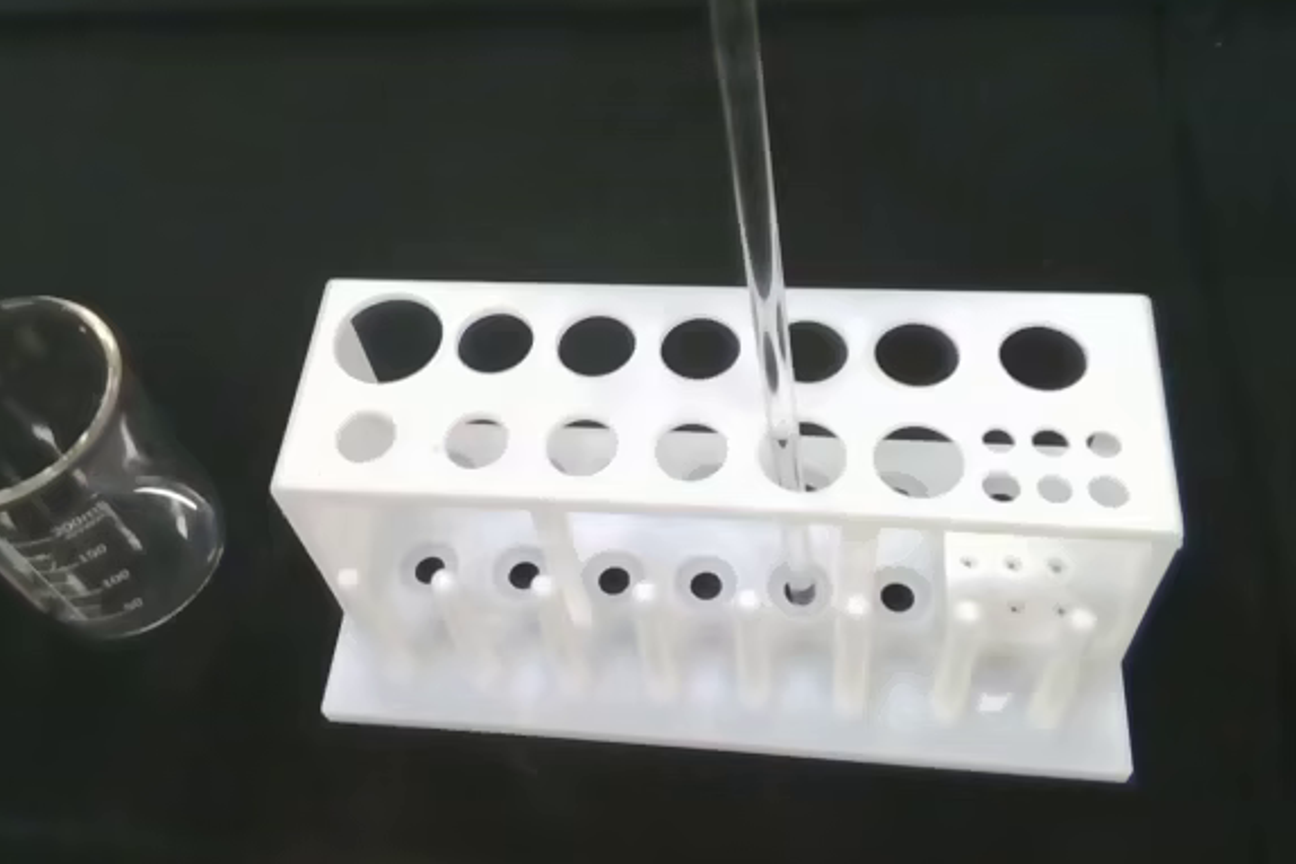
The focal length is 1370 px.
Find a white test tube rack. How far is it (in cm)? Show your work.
Location: (545, 544)
Edges: (286, 514), (1180, 539)
Span in pixels = √((1180 - 286)² + (539 - 514)²) = 894 px
Physical span ≈ 22.6 cm
Distance from the camera = focal length · physical span / span in pixels = 1370 · 22.6 / 894 = 34.6 cm
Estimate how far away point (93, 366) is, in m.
0.401
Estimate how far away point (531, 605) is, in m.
0.425
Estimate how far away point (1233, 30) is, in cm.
53.8
